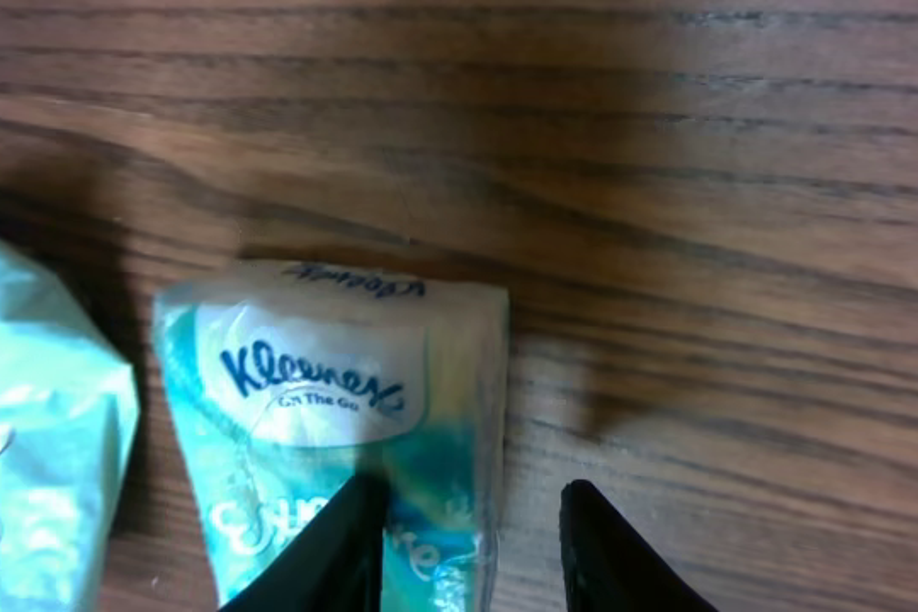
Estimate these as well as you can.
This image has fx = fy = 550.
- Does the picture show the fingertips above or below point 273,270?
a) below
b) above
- a) below
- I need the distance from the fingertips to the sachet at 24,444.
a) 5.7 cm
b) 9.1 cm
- b) 9.1 cm
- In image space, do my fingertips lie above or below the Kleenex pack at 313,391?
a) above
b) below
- b) below
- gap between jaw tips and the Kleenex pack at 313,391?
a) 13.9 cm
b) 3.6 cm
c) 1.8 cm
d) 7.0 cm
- b) 3.6 cm
